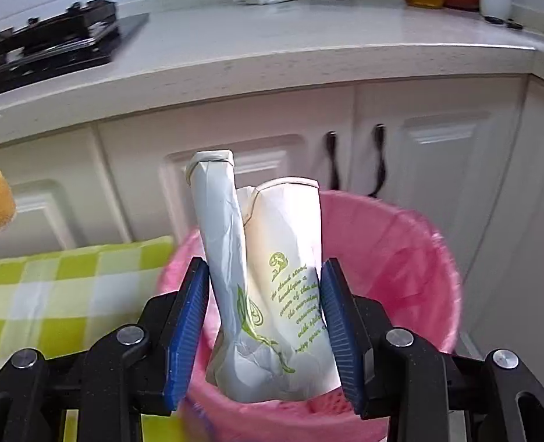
Distance of the pink-lined bin @ (424, 263) from the lens, in centimetres? (Use "missing" if it's out of view.)
=> 29.8
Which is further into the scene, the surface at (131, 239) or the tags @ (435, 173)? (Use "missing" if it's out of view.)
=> missing
Depth of the surface at (14, 262) from the viewer, in centimetres?
=> 38.7
Point to the crumpled white paper bag. (Use "missing" if it's out of view.)
=> (278, 298)
Depth of the surface at (187, 116) from the viewer, in centimetres?
=> 35.7
